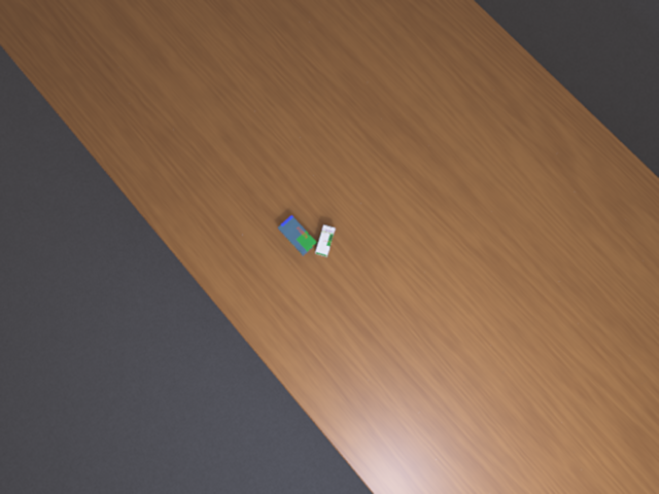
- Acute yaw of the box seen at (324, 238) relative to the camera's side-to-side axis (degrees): 74 degrees
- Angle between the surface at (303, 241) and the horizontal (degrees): 0 degrees
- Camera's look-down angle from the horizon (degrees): 80 degrees
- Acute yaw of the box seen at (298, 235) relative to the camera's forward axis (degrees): 41 degrees
